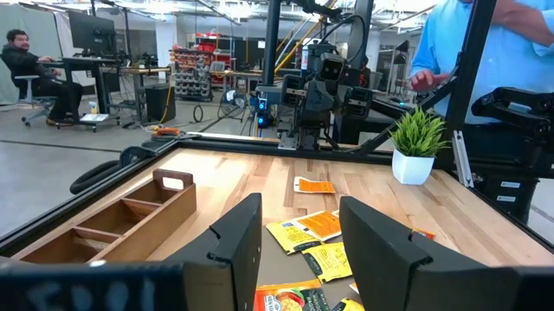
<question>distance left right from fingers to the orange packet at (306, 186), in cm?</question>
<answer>right 4.2 centimeters</answer>
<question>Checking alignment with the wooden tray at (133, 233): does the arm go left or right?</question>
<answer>left</answer>
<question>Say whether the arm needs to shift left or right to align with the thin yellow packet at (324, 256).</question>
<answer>right</answer>
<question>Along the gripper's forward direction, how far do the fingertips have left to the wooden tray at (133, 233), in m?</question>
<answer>0.165 meters</answer>
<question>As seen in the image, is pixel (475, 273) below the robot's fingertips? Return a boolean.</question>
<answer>true</answer>
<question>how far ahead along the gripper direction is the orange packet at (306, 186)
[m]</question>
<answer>0.400 meters</answer>
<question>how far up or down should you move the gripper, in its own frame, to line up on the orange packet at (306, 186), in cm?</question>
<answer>down 18.3 centimeters</answer>
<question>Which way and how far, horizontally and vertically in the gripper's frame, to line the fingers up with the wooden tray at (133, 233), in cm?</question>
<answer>left 17.3 centimeters, down 13.0 centimeters</answer>
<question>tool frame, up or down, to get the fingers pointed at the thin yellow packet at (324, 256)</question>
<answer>down</answer>
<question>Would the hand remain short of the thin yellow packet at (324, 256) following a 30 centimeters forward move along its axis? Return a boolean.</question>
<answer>false</answer>
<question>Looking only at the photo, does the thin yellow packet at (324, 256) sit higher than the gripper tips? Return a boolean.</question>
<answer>false</answer>
